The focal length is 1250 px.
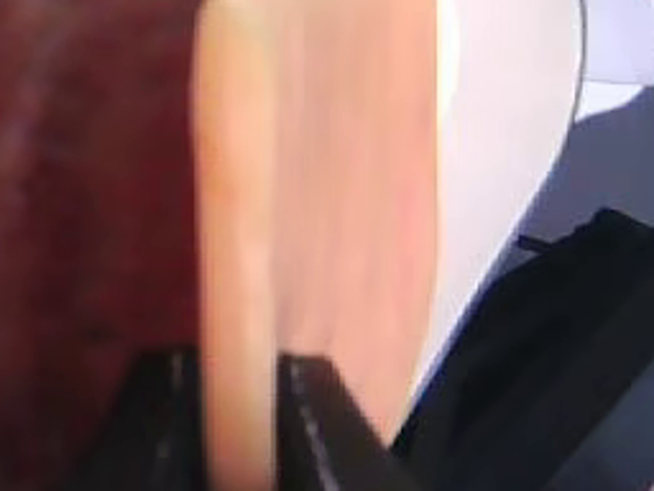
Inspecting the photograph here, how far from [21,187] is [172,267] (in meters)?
0.025

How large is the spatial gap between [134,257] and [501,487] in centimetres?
35.2

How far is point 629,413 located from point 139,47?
15.23 inches

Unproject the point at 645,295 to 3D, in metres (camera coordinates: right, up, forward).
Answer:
(0.121, -0.018, 0.495)

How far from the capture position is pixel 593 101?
1.119 ft

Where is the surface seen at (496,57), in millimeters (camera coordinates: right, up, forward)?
(36, 40, 267)

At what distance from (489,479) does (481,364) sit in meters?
0.063

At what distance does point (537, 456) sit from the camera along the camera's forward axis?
47.0 cm

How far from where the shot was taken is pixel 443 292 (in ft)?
0.819

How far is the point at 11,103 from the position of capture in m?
0.113

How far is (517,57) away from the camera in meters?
0.266

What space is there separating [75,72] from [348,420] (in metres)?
0.043

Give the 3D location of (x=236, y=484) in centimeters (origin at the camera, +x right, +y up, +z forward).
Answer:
(-0.7, -1.8, 9.6)

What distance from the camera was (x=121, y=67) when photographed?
0.124 m

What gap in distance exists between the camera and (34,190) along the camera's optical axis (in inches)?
4.65

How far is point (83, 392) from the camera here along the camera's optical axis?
0.129 meters

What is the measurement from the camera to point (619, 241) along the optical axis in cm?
53.0
